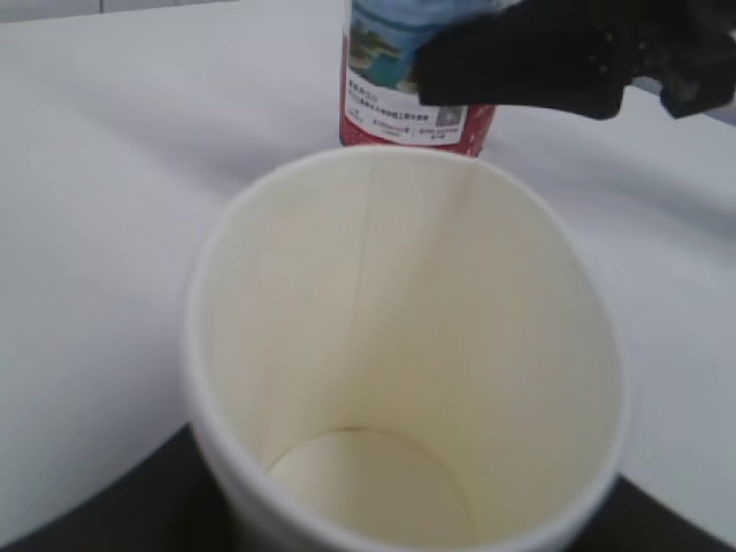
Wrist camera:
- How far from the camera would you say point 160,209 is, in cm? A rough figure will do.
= 23
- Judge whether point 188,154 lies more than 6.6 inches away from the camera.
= yes
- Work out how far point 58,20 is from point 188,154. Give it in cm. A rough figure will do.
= 18
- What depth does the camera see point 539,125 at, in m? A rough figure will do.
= 0.43
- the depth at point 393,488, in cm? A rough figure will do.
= 15
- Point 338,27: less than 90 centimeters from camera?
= yes
